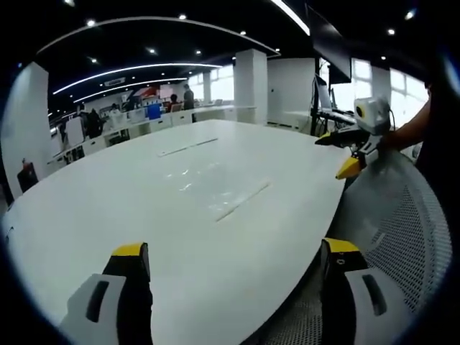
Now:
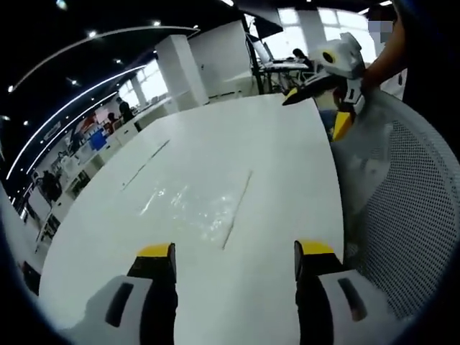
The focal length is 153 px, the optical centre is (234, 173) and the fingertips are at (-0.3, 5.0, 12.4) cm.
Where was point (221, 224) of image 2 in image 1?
[225, 206]
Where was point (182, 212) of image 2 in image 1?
[199, 190]
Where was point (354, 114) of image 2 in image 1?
[364, 163]
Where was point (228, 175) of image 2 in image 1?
[248, 180]
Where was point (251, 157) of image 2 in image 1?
[273, 175]
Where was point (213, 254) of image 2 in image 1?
[207, 223]
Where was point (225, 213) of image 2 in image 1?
[231, 202]
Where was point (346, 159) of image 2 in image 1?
[350, 209]
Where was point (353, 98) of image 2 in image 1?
[367, 150]
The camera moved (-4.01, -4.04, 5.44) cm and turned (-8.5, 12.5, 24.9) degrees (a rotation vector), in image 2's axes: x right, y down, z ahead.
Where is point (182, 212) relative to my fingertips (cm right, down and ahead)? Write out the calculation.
Same point in image 1: (199, 190)
Lens distortion: too large to triangulate
Depth by eye ≈ 27.8 cm
Right of the camera ≈ -10.2 cm
Down from the camera ≈ 7.6 cm
Offset = (right, down, depth) - fingertips = (-10.2, 7.6, 27.8) - (-0.3, 5.0, 12.4) = (-9.9, 2.6, 15.4) cm
Between the fingers? no
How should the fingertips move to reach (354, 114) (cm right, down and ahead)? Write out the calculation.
Same point in image 1: (364, 163)
Lens distortion: too large to triangulate
Depth by eye ≈ 16.8 cm
Right of the camera ≈ 18.6 cm
Down from the camera ≈ -9.1 cm
Offset = (right, down, depth) - fingertips = (18.6, -9.1, 16.8) - (-0.3, 5.0, 12.4) = (18.9, -14.1, 4.4) cm
Between the fingers? no
